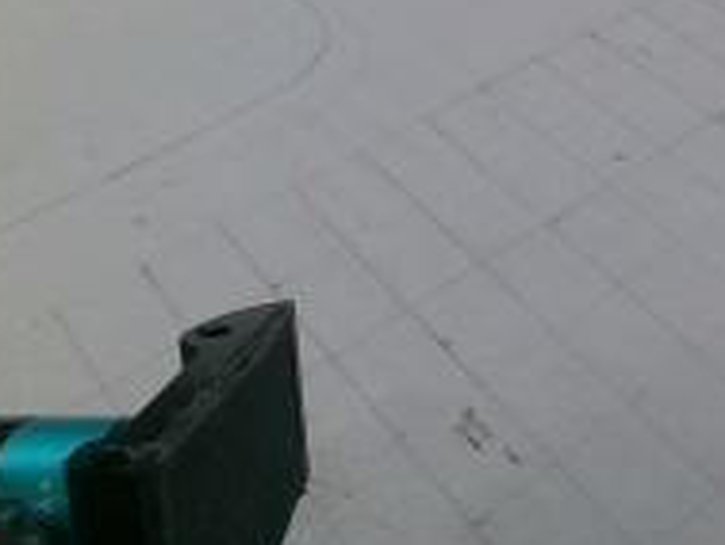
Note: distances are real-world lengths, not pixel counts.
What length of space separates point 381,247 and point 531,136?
0.052 m

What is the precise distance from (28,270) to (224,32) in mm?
93

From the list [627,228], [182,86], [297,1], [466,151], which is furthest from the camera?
[297,1]

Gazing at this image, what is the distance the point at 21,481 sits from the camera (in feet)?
0.270

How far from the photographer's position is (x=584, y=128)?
0.211m

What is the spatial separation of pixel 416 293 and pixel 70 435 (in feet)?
0.350

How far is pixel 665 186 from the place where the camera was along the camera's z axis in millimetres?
195

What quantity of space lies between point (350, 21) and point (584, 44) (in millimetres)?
68

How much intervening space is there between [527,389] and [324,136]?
0.091 metres

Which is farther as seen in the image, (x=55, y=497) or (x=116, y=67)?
(x=116, y=67)

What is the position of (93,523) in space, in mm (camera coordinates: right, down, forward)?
(-21, 20, 69)

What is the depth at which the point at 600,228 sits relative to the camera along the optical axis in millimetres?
189

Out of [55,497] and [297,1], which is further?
[297,1]

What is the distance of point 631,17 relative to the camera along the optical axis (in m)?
0.240

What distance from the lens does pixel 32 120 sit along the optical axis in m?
0.236

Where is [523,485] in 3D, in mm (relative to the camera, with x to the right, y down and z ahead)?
(30, 40, 151)

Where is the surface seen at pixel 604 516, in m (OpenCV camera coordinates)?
(0.044, 0.044, 0.145)

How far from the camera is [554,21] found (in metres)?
0.241

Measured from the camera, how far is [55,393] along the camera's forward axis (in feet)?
0.586

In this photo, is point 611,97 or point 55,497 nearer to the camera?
point 55,497

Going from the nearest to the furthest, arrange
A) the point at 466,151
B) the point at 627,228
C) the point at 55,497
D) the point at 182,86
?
1. the point at 55,497
2. the point at 627,228
3. the point at 466,151
4. the point at 182,86

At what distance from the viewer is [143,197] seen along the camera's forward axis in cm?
21.2

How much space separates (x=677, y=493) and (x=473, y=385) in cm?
4.5
